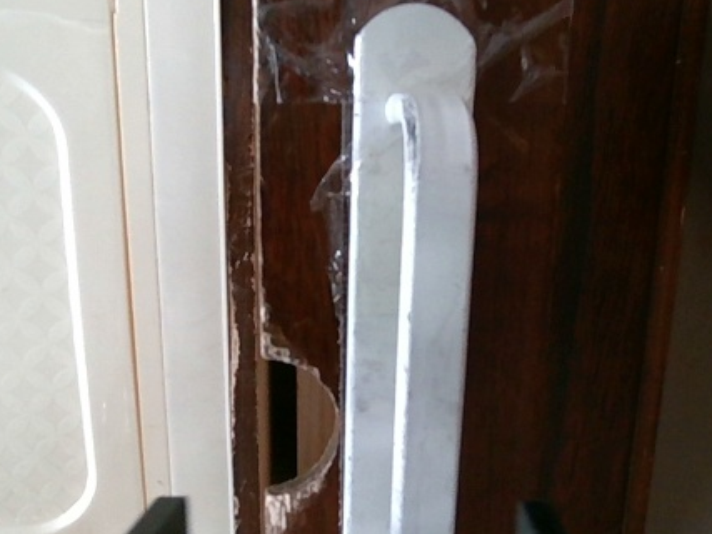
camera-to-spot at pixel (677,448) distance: 12.2 inches
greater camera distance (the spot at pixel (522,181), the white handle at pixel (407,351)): the spot at pixel (522,181)
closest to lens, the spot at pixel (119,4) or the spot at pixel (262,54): the spot at pixel (262,54)
